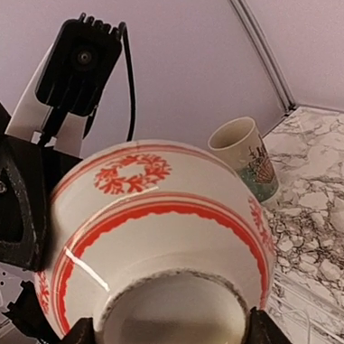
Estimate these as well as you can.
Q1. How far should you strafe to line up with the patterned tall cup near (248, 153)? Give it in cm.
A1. right by 14.0

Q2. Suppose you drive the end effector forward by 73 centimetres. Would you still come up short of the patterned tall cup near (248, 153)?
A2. no

